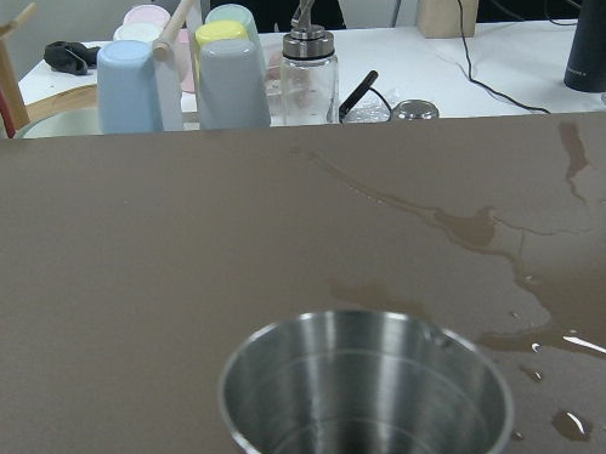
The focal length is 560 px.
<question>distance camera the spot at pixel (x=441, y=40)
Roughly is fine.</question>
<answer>The spot at pixel (x=441, y=40) appears at a camera distance of 1.07 metres.</answer>
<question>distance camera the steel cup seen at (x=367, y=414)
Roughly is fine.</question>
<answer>The steel cup seen at (x=367, y=414) appears at a camera distance of 0.22 metres.</answer>
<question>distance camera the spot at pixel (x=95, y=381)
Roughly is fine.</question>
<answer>The spot at pixel (x=95, y=381) appears at a camera distance of 0.28 metres.</answer>
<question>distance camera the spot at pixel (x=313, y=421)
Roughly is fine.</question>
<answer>The spot at pixel (x=313, y=421) appears at a camera distance of 0.22 metres.</answer>
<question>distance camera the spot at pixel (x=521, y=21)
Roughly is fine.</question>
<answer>The spot at pixel (x=521, y=21) appears at a camera distance of 1.17 metres.</answer>
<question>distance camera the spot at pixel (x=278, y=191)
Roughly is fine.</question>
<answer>The spot at pixel (x=278, y=191) appears at a camera distance of 0.43 metres.</answer>
